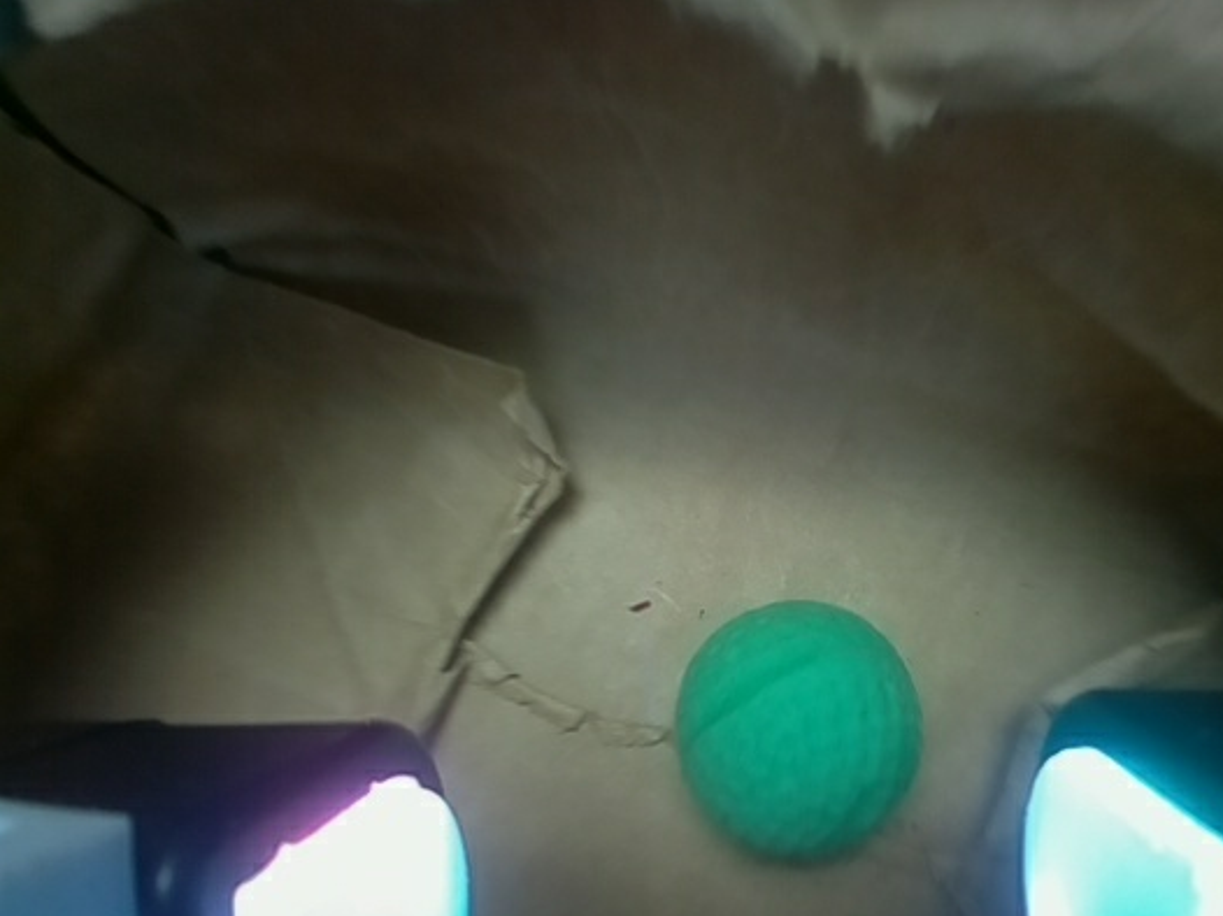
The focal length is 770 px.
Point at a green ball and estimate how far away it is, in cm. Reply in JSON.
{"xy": [800, 731], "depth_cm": 13.0}
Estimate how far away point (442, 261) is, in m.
0.16
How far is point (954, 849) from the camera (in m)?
0.14
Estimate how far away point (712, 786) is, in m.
0.13
